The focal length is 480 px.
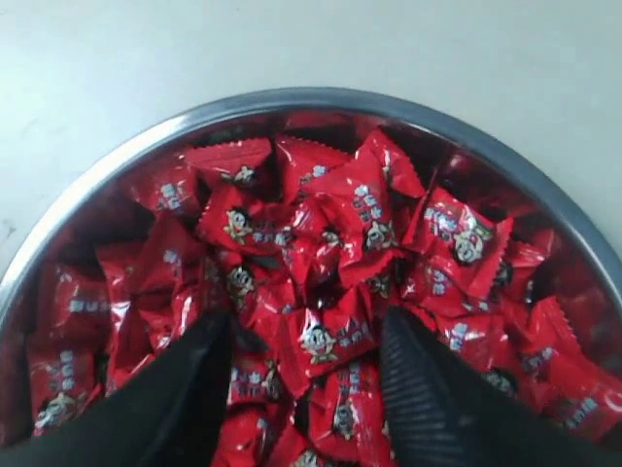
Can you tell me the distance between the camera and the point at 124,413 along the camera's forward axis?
72 millimetres

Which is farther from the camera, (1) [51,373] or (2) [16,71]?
(2) [16,71]

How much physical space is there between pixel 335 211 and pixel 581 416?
0.105 meters

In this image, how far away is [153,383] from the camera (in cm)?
8.0

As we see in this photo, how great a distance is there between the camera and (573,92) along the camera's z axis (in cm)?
19.9

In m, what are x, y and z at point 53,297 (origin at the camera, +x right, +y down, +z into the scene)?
(-0.092, 0.030, 0.174)

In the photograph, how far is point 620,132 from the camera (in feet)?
0.639

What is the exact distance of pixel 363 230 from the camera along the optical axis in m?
0.172

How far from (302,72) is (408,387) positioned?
151 mm

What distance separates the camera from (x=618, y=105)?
0.196 meters

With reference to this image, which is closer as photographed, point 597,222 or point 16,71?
point 597,222

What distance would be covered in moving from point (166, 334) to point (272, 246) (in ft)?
0.163

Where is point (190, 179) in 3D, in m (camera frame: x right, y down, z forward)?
(-0.044, -0.012, 0.178)

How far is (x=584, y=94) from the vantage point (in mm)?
198

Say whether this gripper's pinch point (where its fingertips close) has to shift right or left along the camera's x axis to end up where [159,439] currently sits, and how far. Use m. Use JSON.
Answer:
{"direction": "left", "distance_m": 0.020}

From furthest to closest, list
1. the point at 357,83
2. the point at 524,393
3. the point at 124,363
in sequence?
the point at 357,83 > the point at 124,363 > the point at 524,393

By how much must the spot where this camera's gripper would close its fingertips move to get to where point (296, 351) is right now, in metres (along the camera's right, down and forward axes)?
(-0.004, 0.017, 0.049)

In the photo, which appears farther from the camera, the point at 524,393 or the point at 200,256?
the point at 200,256

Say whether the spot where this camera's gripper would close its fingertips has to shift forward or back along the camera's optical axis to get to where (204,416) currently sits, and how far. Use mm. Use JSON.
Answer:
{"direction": "back", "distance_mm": 27}

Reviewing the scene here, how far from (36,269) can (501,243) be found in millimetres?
163

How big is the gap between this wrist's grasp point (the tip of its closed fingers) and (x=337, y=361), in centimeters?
5.3

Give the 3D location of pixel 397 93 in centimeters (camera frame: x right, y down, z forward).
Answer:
(3.7, -5.1, 20.5)

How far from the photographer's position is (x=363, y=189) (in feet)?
0.574

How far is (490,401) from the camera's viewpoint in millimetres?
77

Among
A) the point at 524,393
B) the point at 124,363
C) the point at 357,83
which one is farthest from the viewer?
the point at 357,83

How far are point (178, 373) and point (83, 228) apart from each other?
11.3cm
